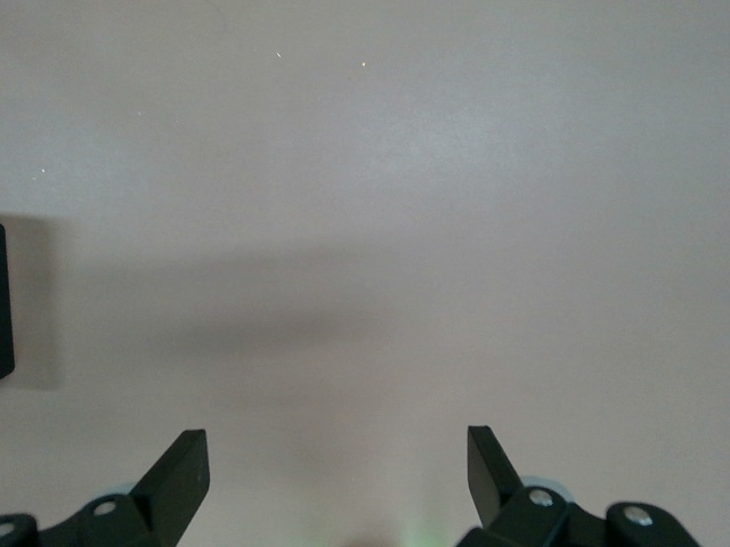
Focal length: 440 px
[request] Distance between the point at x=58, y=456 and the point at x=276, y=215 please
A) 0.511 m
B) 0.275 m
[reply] A
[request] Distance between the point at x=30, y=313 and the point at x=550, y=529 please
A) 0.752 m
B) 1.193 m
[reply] A
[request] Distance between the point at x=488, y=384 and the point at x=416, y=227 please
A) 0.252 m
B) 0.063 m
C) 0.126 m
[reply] A
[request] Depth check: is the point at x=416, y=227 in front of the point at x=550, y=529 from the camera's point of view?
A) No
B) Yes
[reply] A
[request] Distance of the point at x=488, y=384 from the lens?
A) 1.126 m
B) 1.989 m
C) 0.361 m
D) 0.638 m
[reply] D
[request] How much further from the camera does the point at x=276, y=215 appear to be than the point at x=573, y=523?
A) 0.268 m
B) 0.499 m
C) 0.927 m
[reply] B
